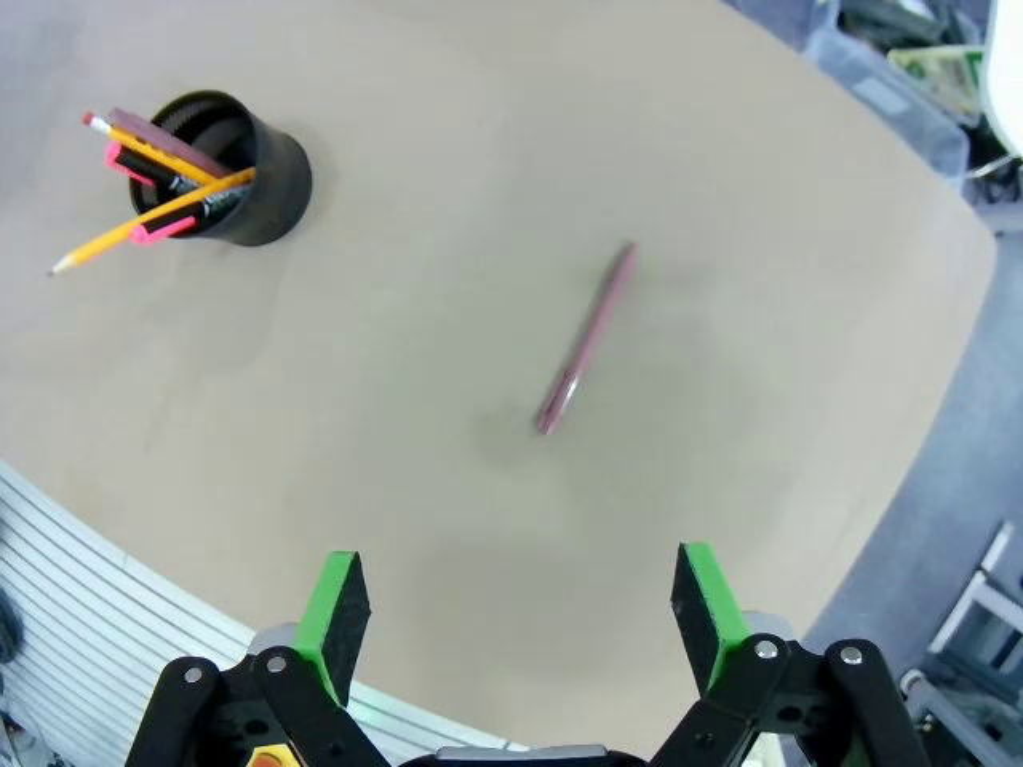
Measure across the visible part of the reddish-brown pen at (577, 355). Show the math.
Physical size ≈ 14.2 cm
Endpoints: (540, 433), (634, 242)
Apparent size = √((634 − 540)² + (433 − 242)²) = 213 px
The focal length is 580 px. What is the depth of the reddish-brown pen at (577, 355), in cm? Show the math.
Distance = focal length × physical size ÷ apparent size = 580 × 14.2 ÷ 213 = 38.7 cm
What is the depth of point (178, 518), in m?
0.395
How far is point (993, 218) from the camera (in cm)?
123.8
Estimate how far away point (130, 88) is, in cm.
32.8
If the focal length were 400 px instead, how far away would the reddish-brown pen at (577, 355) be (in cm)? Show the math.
Distance = focal length × physical size ÷ apparent size = 400 × 14.2 ÷ 213 = 26.7 cm
